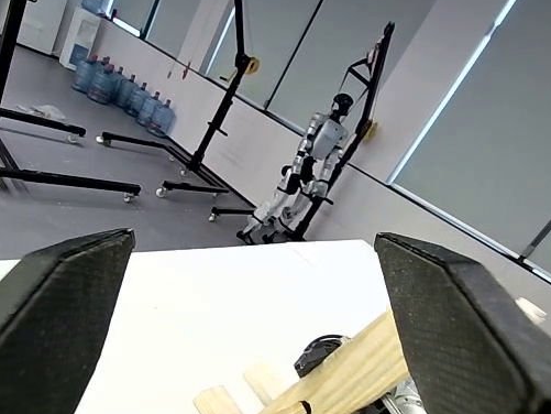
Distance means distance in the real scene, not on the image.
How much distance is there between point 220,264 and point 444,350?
0.64 m

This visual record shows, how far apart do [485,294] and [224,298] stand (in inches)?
22.09

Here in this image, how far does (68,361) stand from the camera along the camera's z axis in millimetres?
66

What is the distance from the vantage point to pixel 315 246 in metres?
1.08

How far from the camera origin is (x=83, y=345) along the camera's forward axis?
72 millimetres

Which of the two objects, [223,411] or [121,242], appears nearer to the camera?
[121,242]

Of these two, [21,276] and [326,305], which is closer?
[21,276]

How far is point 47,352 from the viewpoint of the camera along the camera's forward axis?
5.9cm

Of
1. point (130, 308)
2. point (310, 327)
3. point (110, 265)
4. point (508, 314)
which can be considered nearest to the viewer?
point (508, 314)

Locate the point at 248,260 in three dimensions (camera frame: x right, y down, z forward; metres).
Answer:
(-0.063, 0.122, 0.756)

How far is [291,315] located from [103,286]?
60.6 centimetres

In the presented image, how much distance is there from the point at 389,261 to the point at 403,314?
0.047ft

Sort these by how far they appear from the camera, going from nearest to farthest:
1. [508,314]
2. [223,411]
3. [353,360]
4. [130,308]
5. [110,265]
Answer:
[508,314] < [110,265] < [353,360] < [223,411] < [130,308]

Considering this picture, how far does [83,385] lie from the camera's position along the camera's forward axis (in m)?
0.07

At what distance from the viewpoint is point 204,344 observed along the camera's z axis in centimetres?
47.0

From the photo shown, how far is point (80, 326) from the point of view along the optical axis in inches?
2.77

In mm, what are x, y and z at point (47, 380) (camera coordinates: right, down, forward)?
(-42, 32, 59)

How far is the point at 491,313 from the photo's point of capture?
0.06m

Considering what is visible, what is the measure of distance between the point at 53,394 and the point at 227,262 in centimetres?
65.0

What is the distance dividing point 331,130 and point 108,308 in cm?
218.1

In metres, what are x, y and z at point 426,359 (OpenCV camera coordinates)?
(0.032, 0.033, 0.073)

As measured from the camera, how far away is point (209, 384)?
0.42 m

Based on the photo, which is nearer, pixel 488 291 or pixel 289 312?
pixel 488 291
